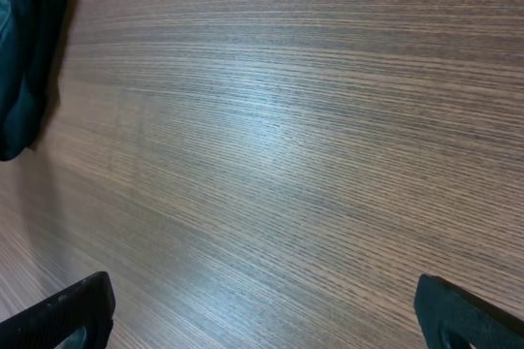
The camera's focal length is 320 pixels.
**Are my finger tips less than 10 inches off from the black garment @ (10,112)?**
nope

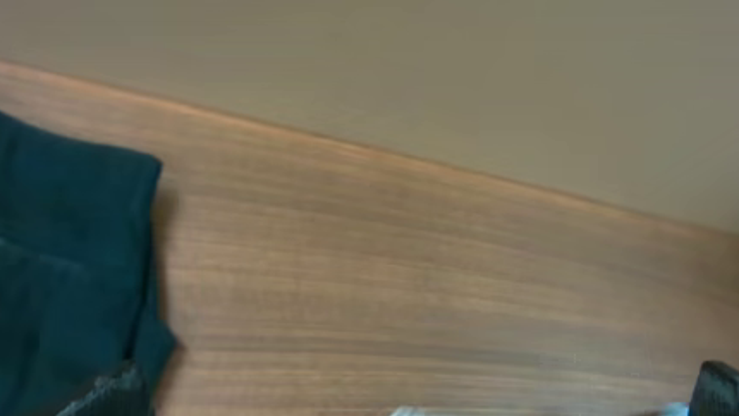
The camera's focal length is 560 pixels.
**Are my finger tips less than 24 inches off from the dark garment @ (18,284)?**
yep

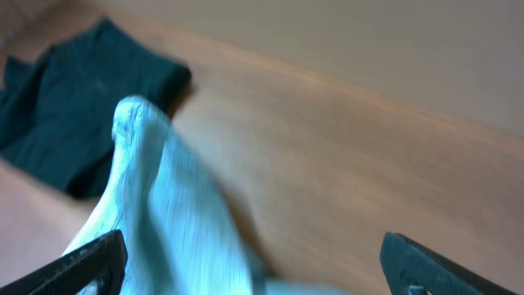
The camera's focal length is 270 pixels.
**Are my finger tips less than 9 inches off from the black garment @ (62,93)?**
nope

